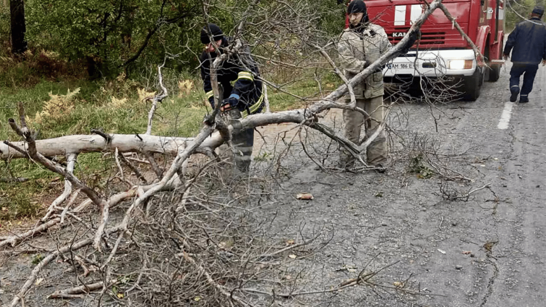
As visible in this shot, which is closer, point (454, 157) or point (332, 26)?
point (454, 157)

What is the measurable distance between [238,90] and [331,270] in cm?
217

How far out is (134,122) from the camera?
7633 mm

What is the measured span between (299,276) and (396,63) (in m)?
6.46

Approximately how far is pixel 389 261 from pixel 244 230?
3.60 feet

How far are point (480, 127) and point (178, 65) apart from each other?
24.9 ft

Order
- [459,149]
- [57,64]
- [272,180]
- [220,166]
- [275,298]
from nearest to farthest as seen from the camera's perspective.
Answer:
[275,298], [220,166], [272,180], [459,149], [57,64]

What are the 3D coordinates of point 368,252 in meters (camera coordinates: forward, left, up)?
(3.81, -0.73, -0.75)

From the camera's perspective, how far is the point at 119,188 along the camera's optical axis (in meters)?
5.10

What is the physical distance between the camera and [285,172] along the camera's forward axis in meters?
5.75

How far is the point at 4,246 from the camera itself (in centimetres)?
401

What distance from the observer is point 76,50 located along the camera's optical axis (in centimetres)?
1056

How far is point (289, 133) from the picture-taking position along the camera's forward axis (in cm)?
789

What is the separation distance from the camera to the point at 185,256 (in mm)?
2984

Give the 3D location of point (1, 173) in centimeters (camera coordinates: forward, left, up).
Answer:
(537, 292, -22)

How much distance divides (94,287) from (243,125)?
2164 millimetres

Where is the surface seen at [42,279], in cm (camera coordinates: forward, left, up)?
(349, 161, -88)

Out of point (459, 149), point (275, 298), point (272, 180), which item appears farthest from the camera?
point (459, 149)

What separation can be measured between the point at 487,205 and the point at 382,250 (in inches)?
56.4

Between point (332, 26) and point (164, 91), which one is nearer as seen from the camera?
point (164, 91)

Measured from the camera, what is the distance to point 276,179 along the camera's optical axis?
5352 mm

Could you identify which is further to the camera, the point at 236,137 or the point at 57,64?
the point at 57,64

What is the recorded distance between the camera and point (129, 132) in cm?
716
